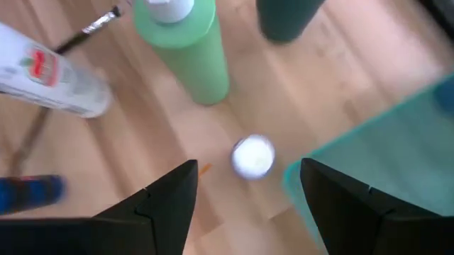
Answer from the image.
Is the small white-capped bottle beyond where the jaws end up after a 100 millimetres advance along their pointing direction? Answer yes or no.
No

